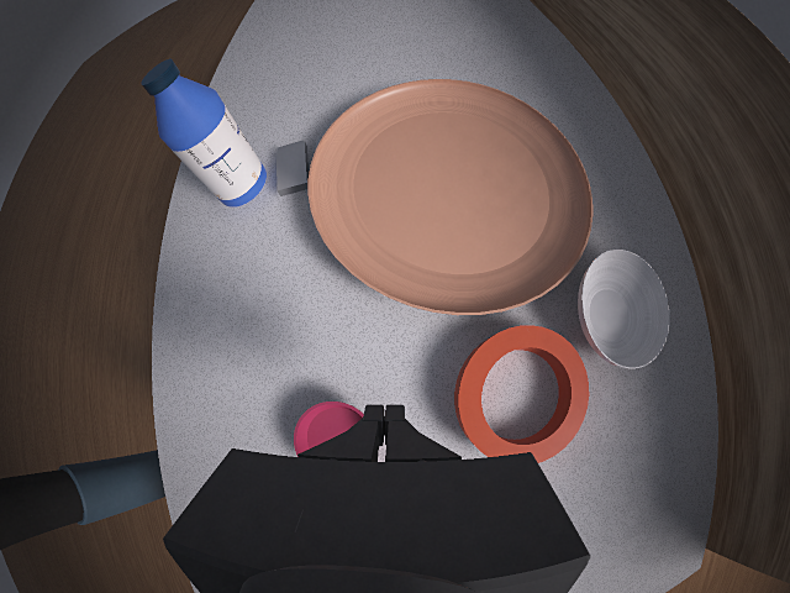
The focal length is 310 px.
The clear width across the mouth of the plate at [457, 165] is 27 centimeters.
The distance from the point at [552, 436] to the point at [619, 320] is 13 centimeters.
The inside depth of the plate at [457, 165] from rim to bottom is 2 centimeters.
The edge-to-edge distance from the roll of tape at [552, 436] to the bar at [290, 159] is 22 centimeters.
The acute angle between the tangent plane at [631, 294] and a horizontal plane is 34°.
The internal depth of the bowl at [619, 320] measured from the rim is 3 centimeters.
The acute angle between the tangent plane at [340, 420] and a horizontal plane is 0°.
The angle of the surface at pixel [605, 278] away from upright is 55°.
